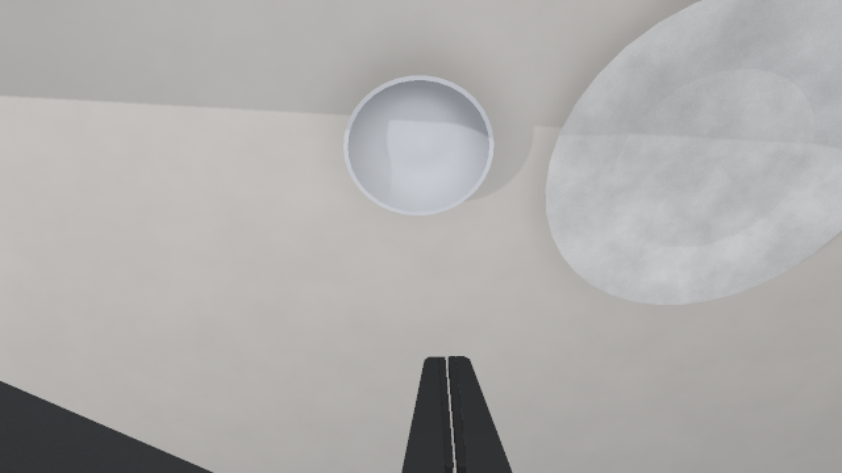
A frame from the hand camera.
Query: If the end effector should aim straight at the point at column 397, row 59, what in-plane move is needed? (in centimeters) Roughly is fine. Use signs: + is right and up.
Result: [-2, 5]
Query: State whether the plate located at column 704, row 153 appears left or right of the gripper.
Result: right
Query: Relative to the gripper, how far over to the left or right is the point at column 174, row 188? (in centimeters) Roughly is fine. Count right as positive.
Result: -19
Query: How far does the hand have to reach forward to get level with the plate located at column 704, row 153? (in centimeters) Roughly is fine.
Result: 23
Query: Between the point at column 743, row 143 and the bowl located at column 419, row 145, which lies closer to the gripper fingers?
Result: bowl located at column 419, row 145
Query: What's the distance to the point at column 174, row 188 from the camera position? (in centimeters) Roughly is fine.
Result: 38
